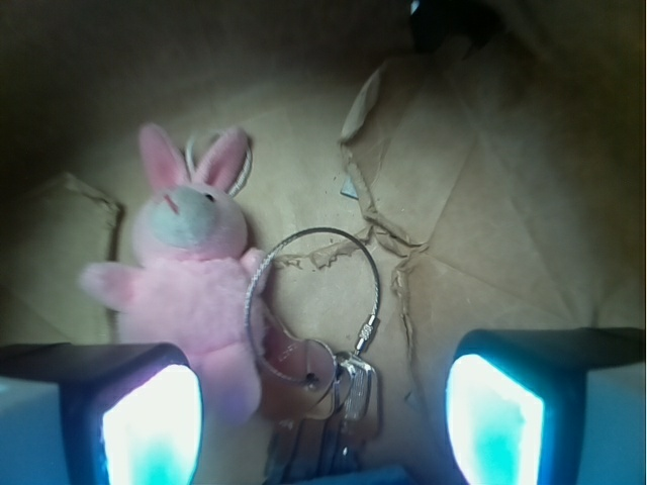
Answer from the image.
How far off is the point at (391,217) from whoever took this picture? Round it. -> 13 cm
In terms of depth, which comes first from the camera: the point at (198,254) or the point at (81,224)? -> The point at (198,254)
Range to the point at (274,218)? Round it. -> 13 cm
Report the depth value at the point at (186,89). Round it. -> 14 cm
What's the distance from my viewpoint to the point at (76,308)? Round it. -> 13 cm
How far is the point at (280,286) from me, looking through this camera? Round it. -> 13 cm
